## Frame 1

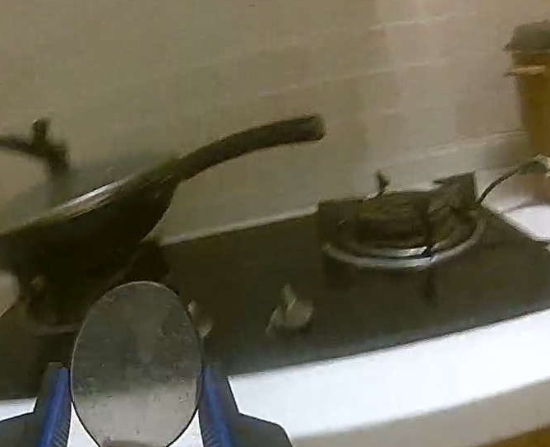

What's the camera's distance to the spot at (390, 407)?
35.1 cm
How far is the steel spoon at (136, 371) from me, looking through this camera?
11.5 cm
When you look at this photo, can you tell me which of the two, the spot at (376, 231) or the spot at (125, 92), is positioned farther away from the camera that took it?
the spot at (125, 92)
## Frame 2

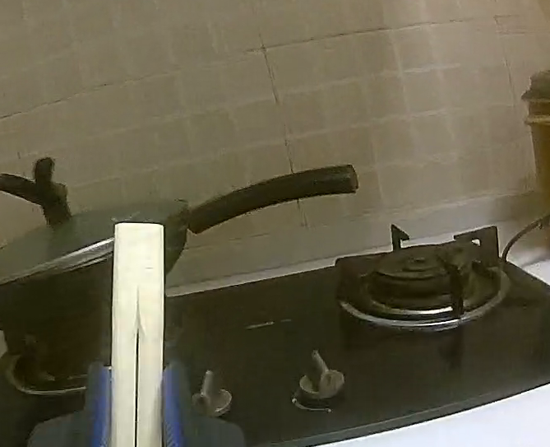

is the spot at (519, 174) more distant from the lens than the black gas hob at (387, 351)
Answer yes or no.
yes
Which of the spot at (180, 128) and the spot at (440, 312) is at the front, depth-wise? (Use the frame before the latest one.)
the spot at (440, 312)
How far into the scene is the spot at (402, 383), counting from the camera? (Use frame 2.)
42.6 cm
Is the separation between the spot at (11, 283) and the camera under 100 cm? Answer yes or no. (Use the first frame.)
yes
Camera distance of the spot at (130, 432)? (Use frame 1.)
11.0 cm
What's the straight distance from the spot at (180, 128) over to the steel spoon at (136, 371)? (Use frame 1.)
78.7 cm
